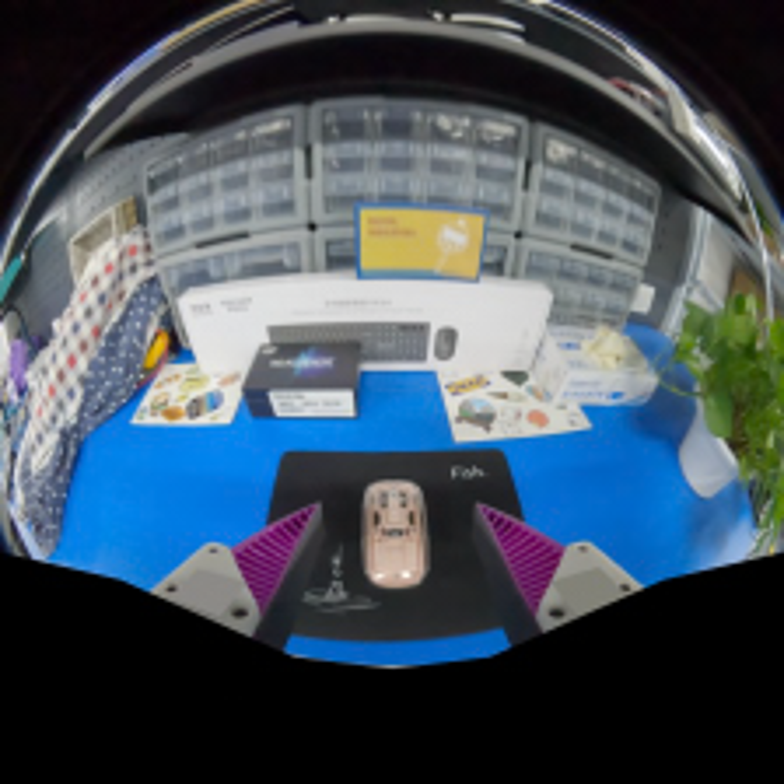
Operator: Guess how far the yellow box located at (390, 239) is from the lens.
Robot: Approx. 32.4cm.
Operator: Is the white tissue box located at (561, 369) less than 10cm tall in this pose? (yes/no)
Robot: Yes.
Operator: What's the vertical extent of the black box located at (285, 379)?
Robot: Approx. 5.6cm.
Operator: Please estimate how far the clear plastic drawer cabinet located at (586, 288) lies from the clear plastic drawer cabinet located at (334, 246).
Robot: Approx. 41.6cm.
